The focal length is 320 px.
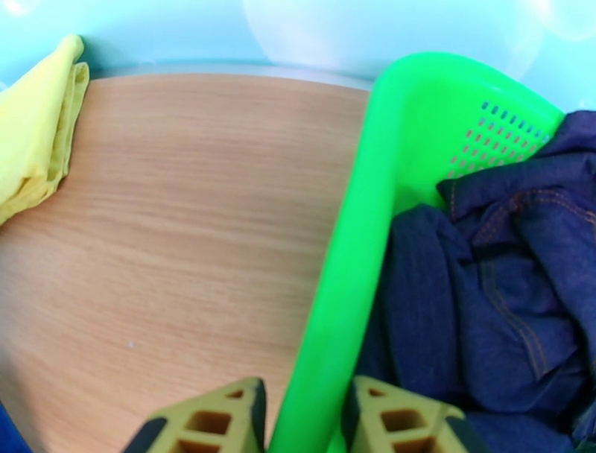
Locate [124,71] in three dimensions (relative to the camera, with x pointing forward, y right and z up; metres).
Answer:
(0.273, -0.209, 0.187)

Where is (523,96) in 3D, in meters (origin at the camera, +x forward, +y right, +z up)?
(0.106, 0.100, 0.064)

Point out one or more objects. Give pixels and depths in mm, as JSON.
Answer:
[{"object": "basket", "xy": [416, 112], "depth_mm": 116}]

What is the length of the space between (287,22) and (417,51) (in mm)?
124

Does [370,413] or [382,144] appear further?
[382,144]

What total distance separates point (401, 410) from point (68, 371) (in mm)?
206

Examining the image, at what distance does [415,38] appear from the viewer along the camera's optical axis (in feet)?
0.755

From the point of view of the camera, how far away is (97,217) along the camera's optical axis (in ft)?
0.612

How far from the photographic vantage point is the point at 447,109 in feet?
0.386

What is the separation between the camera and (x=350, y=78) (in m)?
0.284

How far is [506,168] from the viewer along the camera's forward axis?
0.430 ft

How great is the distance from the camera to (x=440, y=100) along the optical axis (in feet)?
0.372

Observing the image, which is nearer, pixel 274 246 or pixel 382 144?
pixel 382 144

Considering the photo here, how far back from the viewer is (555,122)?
0.353 feet

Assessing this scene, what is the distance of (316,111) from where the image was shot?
9.15 inches

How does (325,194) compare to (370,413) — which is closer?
(370,413)

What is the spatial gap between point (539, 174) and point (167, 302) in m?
0.218

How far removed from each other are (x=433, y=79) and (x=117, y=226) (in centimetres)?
20.5
